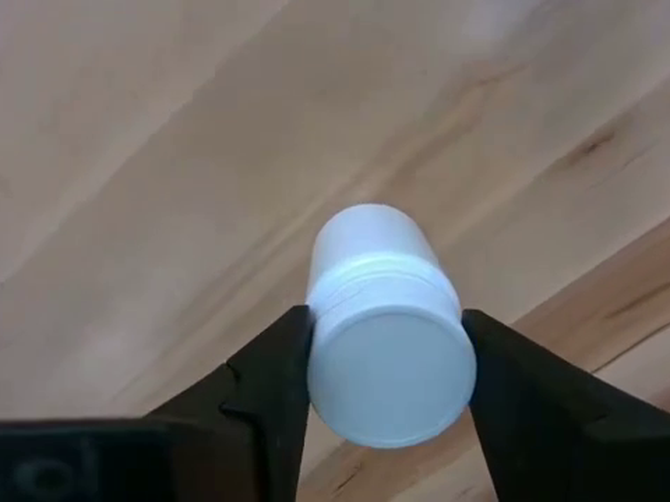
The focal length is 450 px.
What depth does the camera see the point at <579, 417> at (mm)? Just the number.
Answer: 59
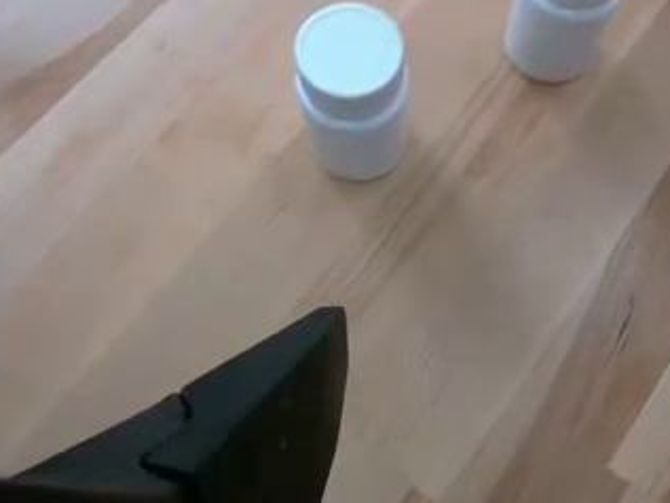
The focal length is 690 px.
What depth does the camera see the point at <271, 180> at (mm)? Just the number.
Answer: 290
